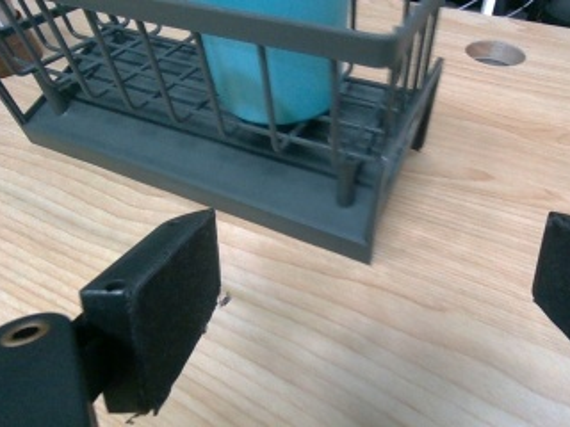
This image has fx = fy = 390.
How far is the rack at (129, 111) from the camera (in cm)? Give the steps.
Real span ≈ 24.1 cm
Opposite edges: (24, 130), (424, 130)
Apparent span = 424 − 24 = 400 px
Depth = focal length × real span / apparent span = 390 × 24.1 / 400 = 23.5 cm
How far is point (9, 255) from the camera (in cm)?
18.3
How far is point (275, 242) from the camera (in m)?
0.189
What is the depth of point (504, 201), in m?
0.209
